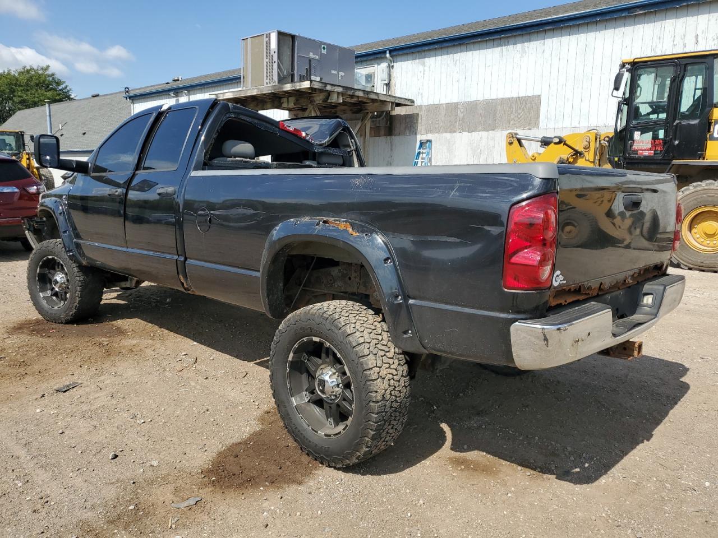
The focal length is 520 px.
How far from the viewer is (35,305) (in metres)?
5.35

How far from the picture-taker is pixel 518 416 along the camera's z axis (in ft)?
11.3

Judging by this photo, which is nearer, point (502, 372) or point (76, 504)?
point (76, 504)

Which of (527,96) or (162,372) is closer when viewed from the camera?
(162,372)

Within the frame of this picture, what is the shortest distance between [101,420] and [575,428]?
3001 mm

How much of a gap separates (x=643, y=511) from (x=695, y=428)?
1.14 metres

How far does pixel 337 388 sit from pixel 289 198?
110 cm

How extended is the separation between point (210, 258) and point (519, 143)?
893 cm

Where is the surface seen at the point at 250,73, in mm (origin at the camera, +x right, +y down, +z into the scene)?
(-2839, -5113, 13727)

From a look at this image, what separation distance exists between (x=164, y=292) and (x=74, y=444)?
356cm

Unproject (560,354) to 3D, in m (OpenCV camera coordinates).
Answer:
(0.83, 0.35, 2.16)

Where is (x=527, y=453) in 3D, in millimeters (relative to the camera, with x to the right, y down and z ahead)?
(969, 1063, 3018)

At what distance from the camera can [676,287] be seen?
313cm

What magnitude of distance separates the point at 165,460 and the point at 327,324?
121 centimetres

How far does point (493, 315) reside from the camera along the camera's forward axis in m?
2.24

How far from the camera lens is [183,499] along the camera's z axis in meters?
2.57

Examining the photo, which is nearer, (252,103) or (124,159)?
(124,159)

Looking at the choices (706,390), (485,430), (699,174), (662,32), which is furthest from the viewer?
(662,32)

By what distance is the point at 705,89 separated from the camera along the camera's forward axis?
8336 mm

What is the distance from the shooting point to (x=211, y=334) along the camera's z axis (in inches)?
199

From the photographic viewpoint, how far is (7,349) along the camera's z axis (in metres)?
4.56

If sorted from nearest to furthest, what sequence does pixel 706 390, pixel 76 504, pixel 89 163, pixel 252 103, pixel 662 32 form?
pixel 76 504, pixel 706 390, pixel 89 163, pixel 662 32, pixel 252 103

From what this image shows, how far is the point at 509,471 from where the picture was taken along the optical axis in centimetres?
283
